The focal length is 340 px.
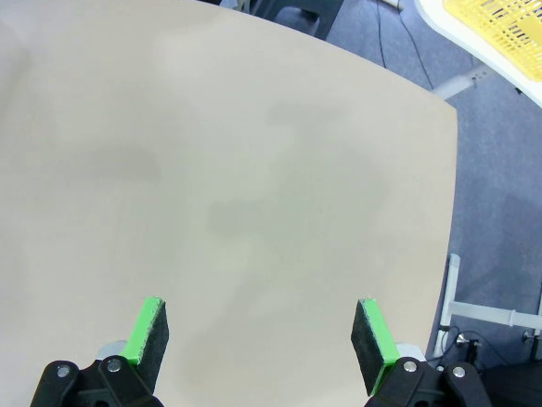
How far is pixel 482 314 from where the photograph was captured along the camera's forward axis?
1154 millimetres

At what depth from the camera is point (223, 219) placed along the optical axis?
1.077ft

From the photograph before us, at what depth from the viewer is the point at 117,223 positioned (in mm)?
301

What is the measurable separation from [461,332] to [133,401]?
5.708 feet

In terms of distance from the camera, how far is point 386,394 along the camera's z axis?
76 mm

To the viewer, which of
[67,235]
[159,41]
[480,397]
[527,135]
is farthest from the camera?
[527,135]

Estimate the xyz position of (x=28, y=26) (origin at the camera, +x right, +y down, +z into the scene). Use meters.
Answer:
(-0.296, -0.224, 0.294)

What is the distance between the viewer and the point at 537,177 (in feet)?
5.673

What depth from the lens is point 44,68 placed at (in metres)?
0.296

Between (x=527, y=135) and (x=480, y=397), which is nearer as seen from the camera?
(x=480, y=397)

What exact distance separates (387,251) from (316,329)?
0.122m

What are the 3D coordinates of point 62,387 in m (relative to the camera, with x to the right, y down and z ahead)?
(-0.057, 0.049, 0.069)

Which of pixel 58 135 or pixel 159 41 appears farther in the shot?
pixel 159 41

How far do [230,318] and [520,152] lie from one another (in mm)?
2171

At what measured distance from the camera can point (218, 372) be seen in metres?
0.306

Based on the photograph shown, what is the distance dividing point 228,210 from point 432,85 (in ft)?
5.351

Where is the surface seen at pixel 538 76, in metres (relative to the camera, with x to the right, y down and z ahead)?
(0.554, -0.270, 0.499)

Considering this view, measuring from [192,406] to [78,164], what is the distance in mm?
272

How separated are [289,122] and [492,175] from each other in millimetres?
1725

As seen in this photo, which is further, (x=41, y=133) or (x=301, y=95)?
(x=301, y=95)

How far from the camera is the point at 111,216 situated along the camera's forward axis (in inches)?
11.81

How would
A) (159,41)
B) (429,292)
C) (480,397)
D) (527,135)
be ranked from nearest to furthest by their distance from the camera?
(480,397)
(159,41)
(429,292)
(527,135)

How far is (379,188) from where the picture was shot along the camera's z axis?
38.0 centimetres
